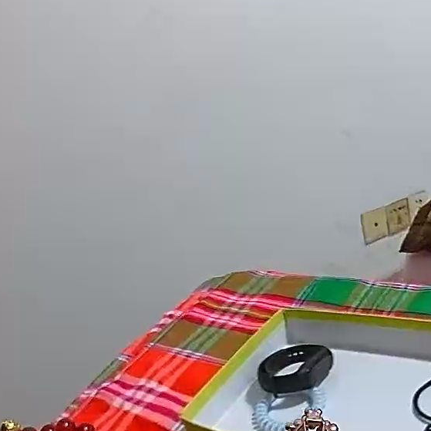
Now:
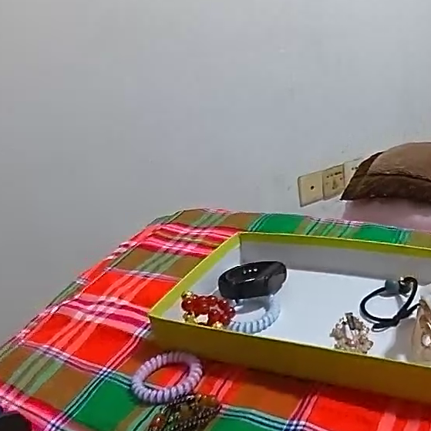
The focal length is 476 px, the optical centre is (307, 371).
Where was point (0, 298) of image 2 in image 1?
[58, 352]
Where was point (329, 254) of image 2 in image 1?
[381, 333]
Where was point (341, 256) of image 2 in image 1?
[394, 336]
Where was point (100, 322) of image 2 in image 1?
[138, 413]
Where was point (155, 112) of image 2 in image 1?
[205, 157]
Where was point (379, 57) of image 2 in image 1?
out of view
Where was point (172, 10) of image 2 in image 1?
[212, 49]
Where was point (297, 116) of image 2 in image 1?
[354, 151]
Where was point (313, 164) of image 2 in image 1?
[375, 200]
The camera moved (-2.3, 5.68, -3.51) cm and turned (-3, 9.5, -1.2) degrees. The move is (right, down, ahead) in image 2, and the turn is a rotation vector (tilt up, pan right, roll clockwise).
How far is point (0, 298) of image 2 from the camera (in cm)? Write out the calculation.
In image 1: (58, 352)
Lens distortion: too large to triangulate
Estimated depth ≈ 85.2 cm
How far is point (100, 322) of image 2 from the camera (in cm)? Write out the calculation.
In image 1: (138, 413)
Lens distortion: too large to triangulate
Estimated depth ≈ 40.0 cm
